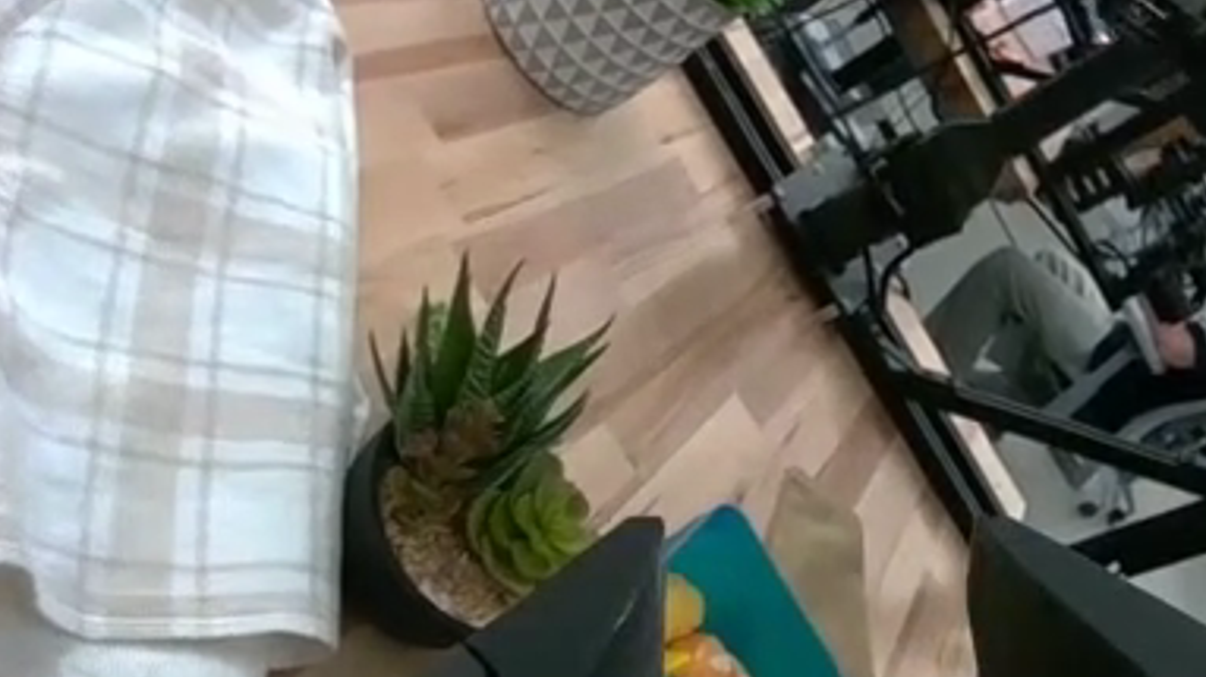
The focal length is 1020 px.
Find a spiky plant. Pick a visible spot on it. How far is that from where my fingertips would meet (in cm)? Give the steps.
Where the fingertips would meet: pixel (837, 571), depth ≈ 11.0 cm
Spiky plant: pixel (480, 404), depth ≈ 36.5 cm
Forward = object depth − fingertip depth = 36.5 − 11.0 = 25.5 cm
Right of the fingertips ≈ -10.4 cm
Down from the fingertips ≈ -1.5 cm
Distance = √(forward² + right² + down²) = √(25.5² + (-10.4)² + (-1.5)²) = 27.6 cm
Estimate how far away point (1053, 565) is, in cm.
9.2
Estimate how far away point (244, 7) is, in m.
0.470
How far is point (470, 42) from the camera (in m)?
0.627
